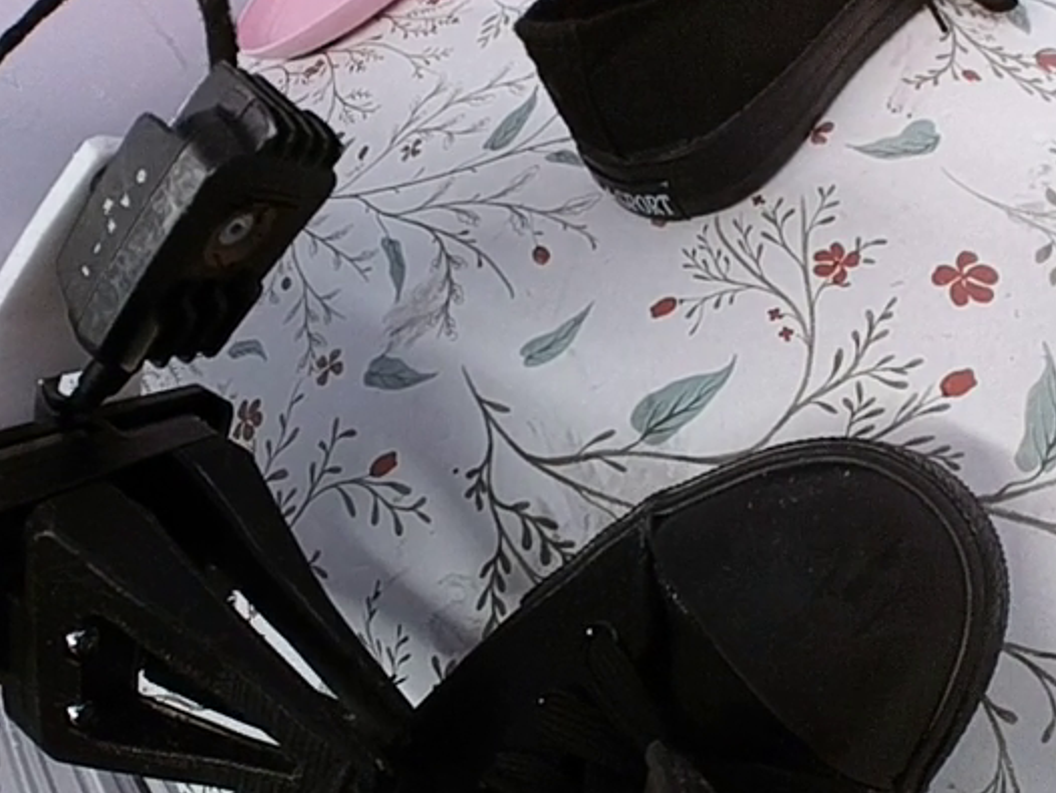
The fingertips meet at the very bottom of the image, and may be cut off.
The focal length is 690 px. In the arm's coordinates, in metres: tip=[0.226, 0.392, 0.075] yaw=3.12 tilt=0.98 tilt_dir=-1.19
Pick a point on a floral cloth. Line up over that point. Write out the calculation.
Floral cloth: at (482, 358)
Where the gripper would land: (562, 781)
Gap right in the picture ≈ -0.043 m
Gap up in the picture ≈ 0.121 m
Picture right, in the arm's axes = (cos(yaw), sin(yaw)) = (cos(3.12), sin(3.12)) = (-1.000, 0.022)
Picture up, in the arm's axes = (-sin(yaw), cos(yaw)) = (-0.022, -1.000)
Move = gap right × picture right + gap up × picture up = -0.043 × (-1.000, 0.022) + 0.121 × (-0.022, -1.000) = (0.040, -0.122) m
Target = tip + move = (0.226, 0.392) + (0.040, -0.122) = (0.266, 0.270) m
Distance to move = √(0.040² + (-0.122)²) = 0.128 m
Lined up already (within 0.02 m)? 0.128 ≥ 0.02, so no
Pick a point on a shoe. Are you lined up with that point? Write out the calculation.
Shoe: at (691, 73)
Where the gripper would land: (562, 781)
Gap right in the picture ≈ 0.048 m
Gap up in the picture ≈ 0.156 m
Picture right, in the arm's axes = (cos(yaw), sin(yaw)) = (cos(3.12), sin(3.12)) = (-1.000, 0.022)
Picture up, in the arm's axes = (-sin(yaw), cos(yaw)) = (-0.022, -1.000)
Move = gap right × picture right + gap up × picture up = 0.048 × (-1.000, 0.022) + 0.156 × (-0.022, -1.000) = (-0.051, -0.155) m
Target = tip + move = (0.226, 0.392) + (-0.051, -0.155) = (0.175, 0.237) m
Distance to move = √((-0.051)² + (-0.155)²) = 0.163 m
Lined up (within 0.02 m)? 0.163 ≥ 0.02, so no
